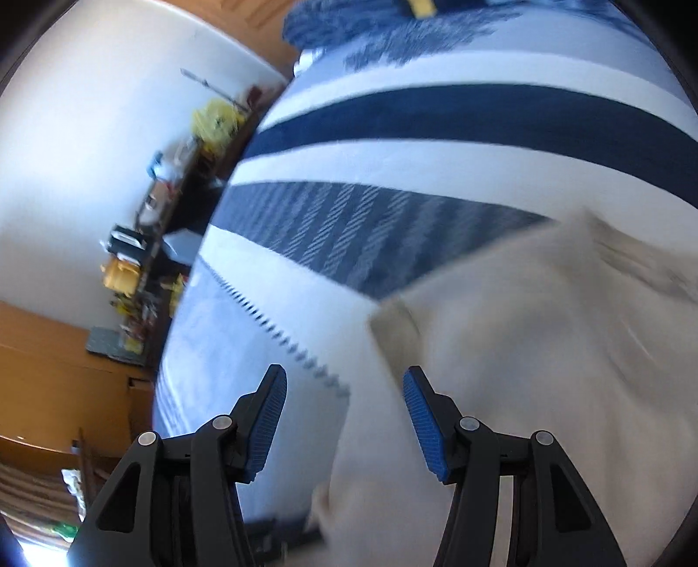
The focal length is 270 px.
the point at [164, 186] depth from viewpoint: 38.3 in.
the point at [556, 377] range from camera: 4.1 in.
farther of the point at [118, 350] and the point at [377, 180]: The point at [118, 350].
